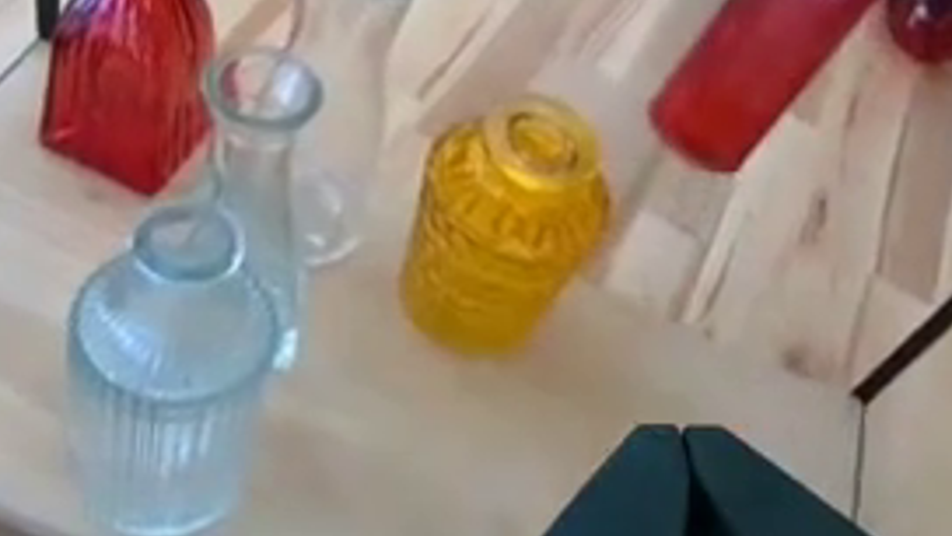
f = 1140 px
Please work out how wide the amber-yellow vase at [516, 201] is. 69 mm
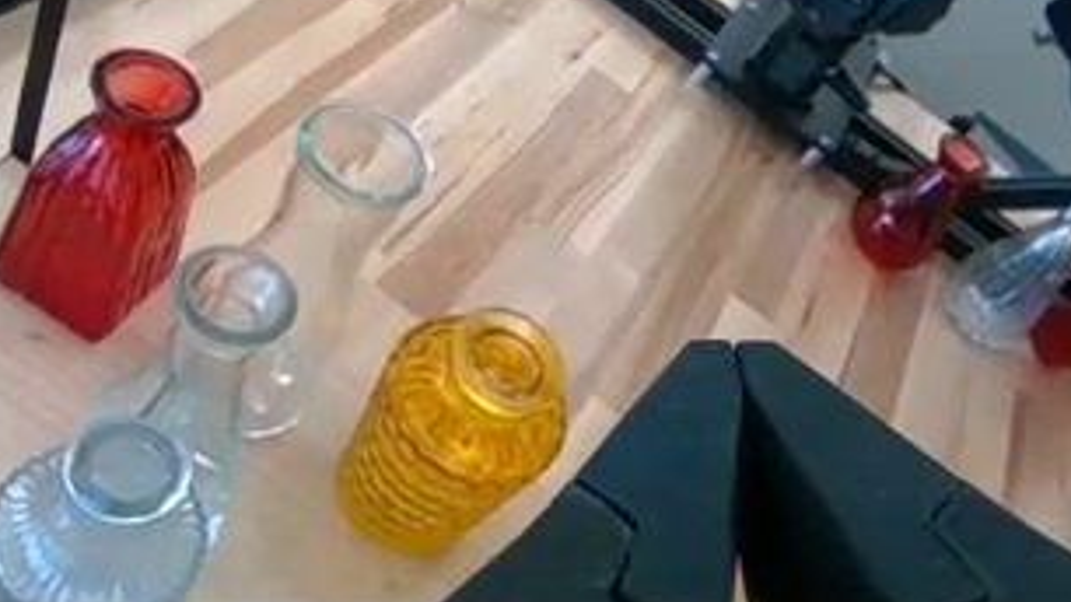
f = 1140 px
Please work out how wide the red vase at [99, 215] is. 58 mm
